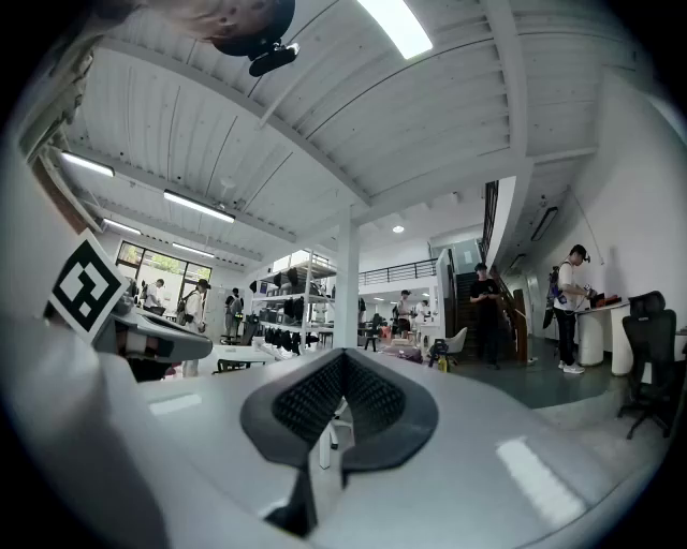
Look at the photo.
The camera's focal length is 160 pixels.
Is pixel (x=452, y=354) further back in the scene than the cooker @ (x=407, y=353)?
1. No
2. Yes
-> 2. Yes
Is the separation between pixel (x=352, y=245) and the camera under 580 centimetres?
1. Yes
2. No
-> 1. Yes
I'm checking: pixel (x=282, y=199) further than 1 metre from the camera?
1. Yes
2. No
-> 1. Yes
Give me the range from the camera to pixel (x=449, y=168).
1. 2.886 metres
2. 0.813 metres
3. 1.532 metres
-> 3. 1.532 metres
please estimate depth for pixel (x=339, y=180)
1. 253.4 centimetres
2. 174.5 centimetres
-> 2. 174.5 centimetres
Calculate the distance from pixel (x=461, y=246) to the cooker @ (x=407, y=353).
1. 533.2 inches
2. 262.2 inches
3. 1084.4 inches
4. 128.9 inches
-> 2. 262.2 inches
